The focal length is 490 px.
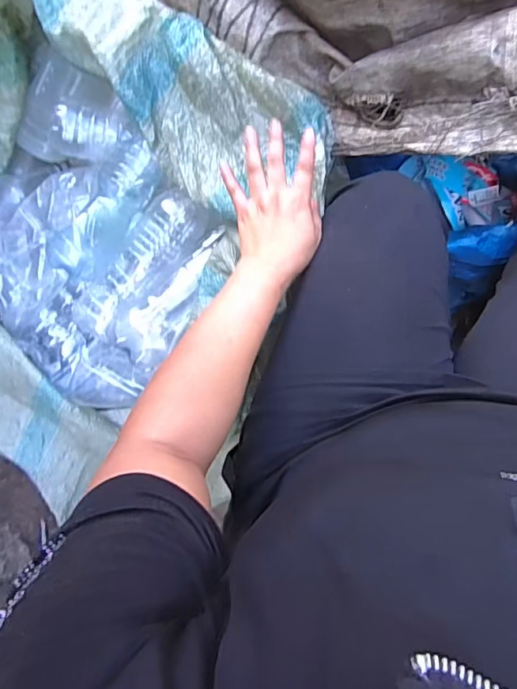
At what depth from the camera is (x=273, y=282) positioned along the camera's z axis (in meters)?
0.46

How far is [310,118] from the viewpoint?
1.711 ft

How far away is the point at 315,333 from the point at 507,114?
29.8 centimetres

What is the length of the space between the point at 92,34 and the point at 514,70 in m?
0.45

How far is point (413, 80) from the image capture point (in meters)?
0.48

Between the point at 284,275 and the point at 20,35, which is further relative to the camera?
the point at 20,35

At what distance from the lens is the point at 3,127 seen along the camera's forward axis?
721mm

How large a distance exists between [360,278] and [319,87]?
300 mm

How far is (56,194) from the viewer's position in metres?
0.70

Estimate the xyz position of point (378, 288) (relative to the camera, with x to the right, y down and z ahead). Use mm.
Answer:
(117, -58, 452)

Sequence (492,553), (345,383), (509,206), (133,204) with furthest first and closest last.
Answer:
1. (509,206)
2. (133,204)
3. (345,383)
4. (492,553)

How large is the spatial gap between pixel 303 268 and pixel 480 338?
0.684ft

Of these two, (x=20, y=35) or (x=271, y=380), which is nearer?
(x=271, y=380)

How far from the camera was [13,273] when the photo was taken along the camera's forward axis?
0.74 metres

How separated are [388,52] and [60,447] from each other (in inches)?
28.64

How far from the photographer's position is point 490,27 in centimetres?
41.3

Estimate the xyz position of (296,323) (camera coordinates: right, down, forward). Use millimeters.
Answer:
(41, -27, 483)

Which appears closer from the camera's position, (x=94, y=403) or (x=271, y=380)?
(x=271, y=380)

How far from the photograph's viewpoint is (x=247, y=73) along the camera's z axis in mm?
524

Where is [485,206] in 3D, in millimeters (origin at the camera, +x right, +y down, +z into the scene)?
(345, -212, 675)

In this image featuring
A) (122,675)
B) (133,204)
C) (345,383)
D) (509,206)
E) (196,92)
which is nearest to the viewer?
(122,675)

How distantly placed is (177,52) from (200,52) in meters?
0.03

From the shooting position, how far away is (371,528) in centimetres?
24.3
